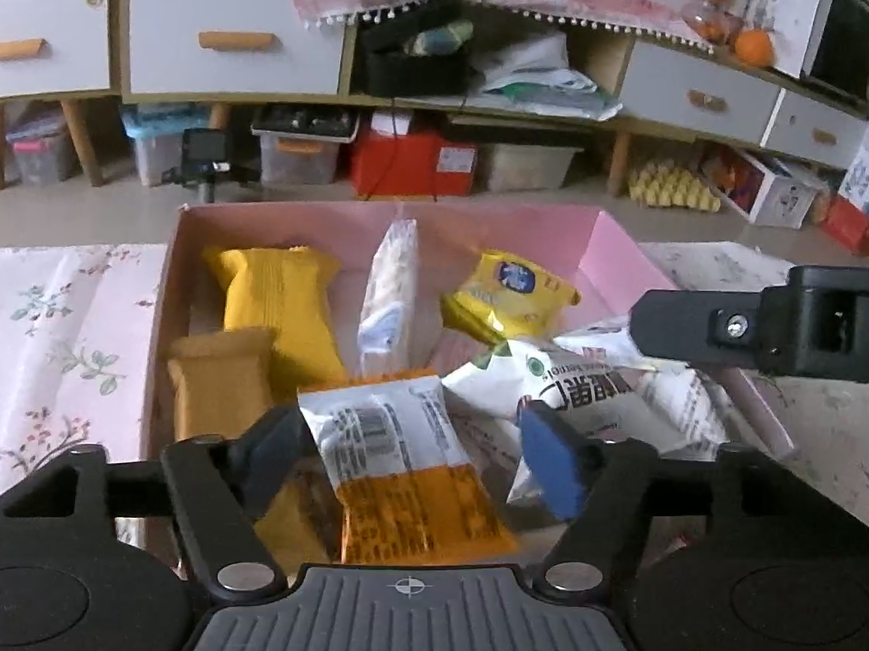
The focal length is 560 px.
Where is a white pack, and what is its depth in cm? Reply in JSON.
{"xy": [392, 279], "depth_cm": 24.3}
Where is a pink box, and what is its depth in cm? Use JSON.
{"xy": [617, 242], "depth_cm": 31.8}
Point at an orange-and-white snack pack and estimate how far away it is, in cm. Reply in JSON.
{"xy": [404, 459], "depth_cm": 15.9}
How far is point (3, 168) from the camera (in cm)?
84.7
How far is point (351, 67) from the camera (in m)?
0.881
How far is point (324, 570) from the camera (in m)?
0.062
